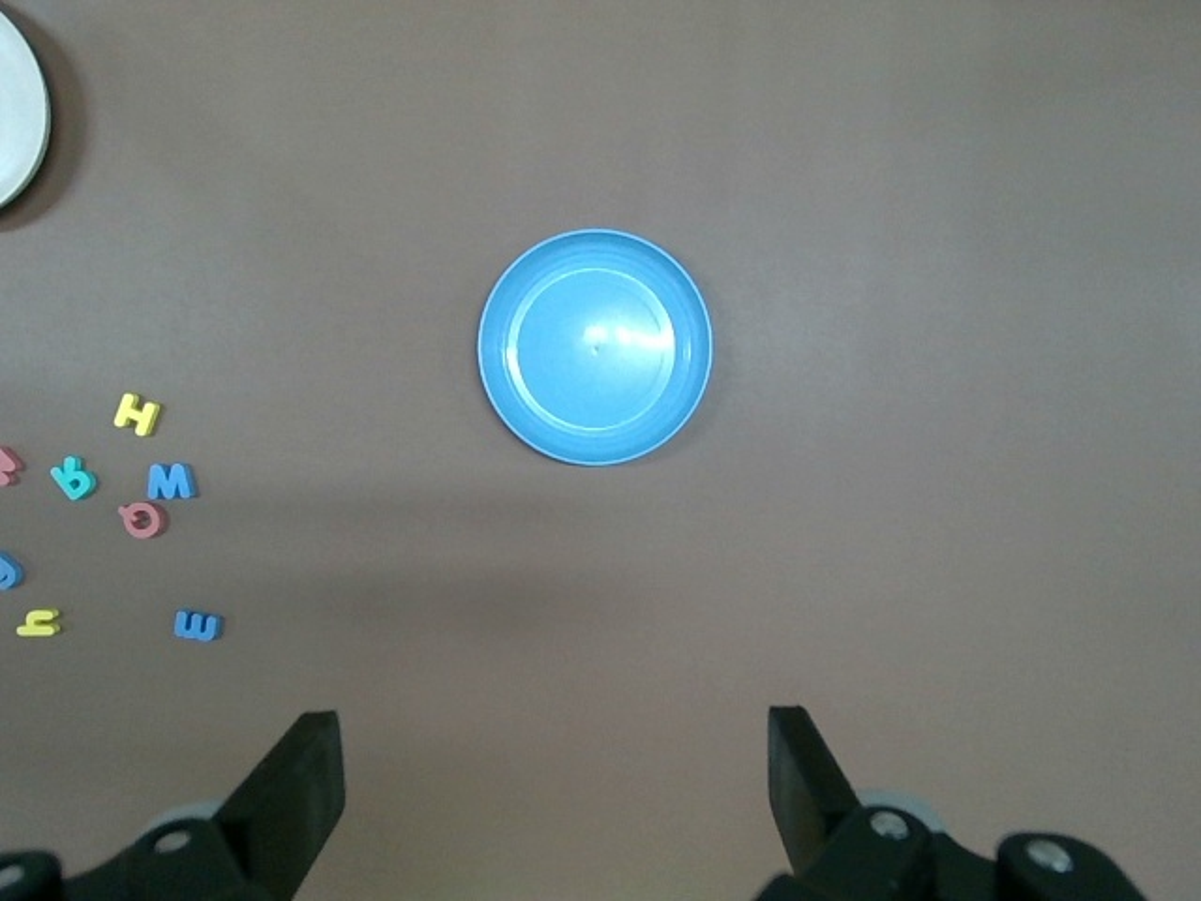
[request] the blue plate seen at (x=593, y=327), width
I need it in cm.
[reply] 19.7 cm
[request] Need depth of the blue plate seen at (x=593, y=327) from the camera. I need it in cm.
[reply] 63.3 cm
